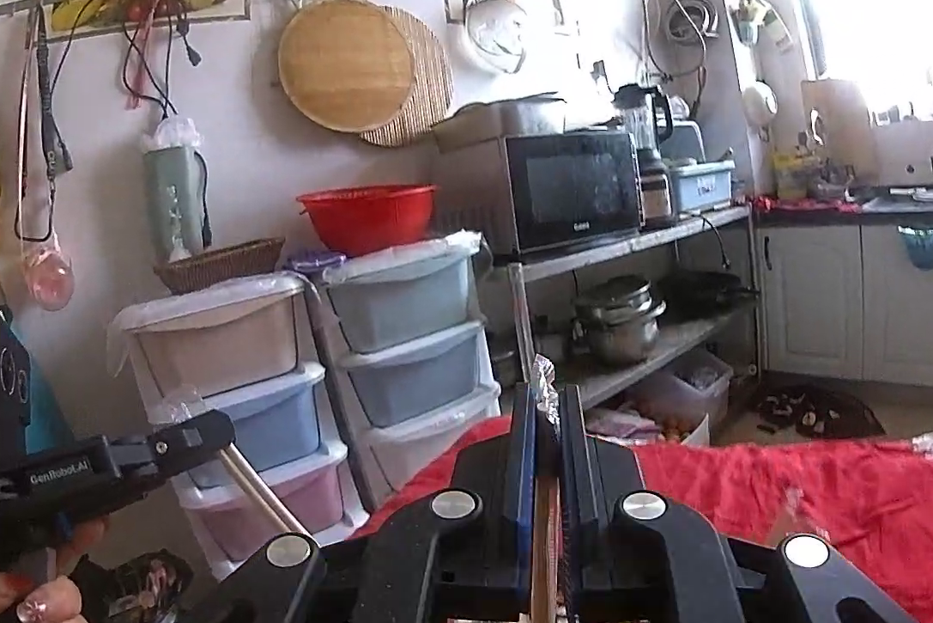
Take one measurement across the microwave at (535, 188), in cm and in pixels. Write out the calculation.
Actual span ≈ 25.9 cm
Edge pixels: (532, 136), (540, 251)
Span in the image = √((540 - 532)² + (251 - 136)²) = 115 px
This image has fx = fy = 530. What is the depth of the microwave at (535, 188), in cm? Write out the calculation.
Depth = focal length × actual span / span in the image = 530 × 25.9 / 115 = 119.4 cm
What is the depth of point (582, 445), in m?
0.095
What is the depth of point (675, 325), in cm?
168.1
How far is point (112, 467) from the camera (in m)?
0.137
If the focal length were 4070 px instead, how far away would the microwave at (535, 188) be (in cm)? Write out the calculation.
Depth = focal length × actual span / span in the image = 4070 × 25.9 / 115 = 916.6 cm
